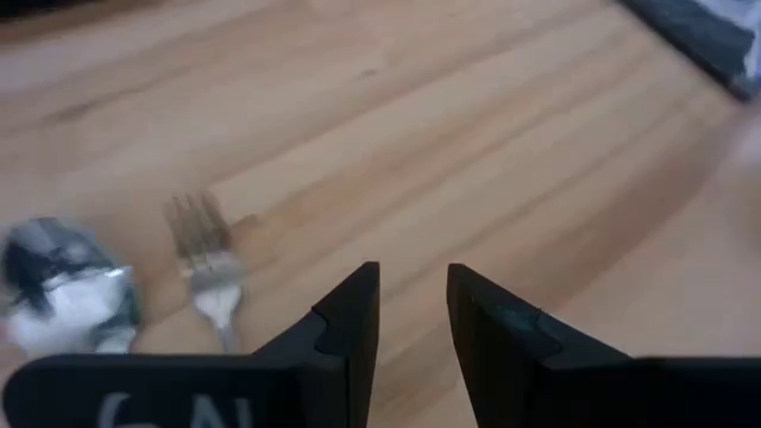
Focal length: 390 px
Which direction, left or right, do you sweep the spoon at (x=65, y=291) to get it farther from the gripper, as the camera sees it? left
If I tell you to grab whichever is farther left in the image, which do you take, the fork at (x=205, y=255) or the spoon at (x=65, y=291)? the spoon
